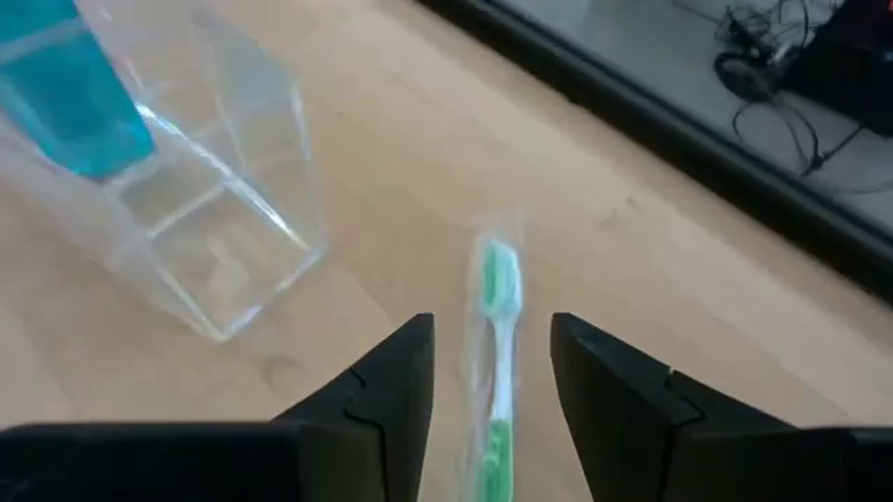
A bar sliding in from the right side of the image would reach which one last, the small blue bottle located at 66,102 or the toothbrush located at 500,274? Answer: The small blue bottle.
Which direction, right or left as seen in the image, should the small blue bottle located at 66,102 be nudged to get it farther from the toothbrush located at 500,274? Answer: Left.
